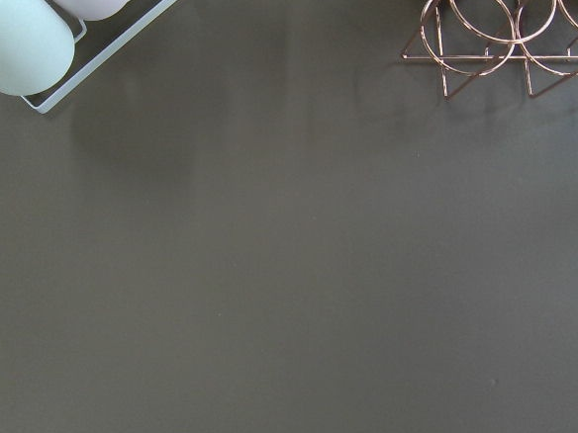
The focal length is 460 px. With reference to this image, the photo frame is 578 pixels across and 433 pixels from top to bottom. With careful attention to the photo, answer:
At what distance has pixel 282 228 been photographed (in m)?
0.43

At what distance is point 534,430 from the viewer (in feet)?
1.44

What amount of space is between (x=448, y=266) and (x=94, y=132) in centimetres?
35.9

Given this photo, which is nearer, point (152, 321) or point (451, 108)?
point (152, 321)

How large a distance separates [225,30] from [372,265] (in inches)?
10.62

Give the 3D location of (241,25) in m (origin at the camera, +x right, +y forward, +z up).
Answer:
(-0.046, 0.451, 0.188)

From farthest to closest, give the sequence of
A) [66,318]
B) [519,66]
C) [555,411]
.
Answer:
[519,66], [555,411], [66,318]

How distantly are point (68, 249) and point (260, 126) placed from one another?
0.692 ft

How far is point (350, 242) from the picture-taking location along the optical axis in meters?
0.44

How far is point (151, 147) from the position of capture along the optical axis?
1.419 ft

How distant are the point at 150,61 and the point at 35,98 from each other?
11.0 centimetres

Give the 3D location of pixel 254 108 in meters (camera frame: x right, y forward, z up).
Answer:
(-0.033, 0.444, 0.105)

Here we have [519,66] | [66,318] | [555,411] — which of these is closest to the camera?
[66,318]

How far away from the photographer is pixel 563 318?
0.45m

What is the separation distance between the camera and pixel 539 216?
0.46m

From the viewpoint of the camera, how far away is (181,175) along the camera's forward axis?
1.418ft

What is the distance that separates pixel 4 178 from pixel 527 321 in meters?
0.51

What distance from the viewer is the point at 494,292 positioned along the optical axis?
1.464ft

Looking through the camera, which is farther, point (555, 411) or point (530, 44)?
point (530, 44)

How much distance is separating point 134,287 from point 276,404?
0.553 ft

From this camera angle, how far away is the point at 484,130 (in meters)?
0.46

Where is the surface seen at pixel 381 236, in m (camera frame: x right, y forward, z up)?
(0.089, 0.442, -0.019)
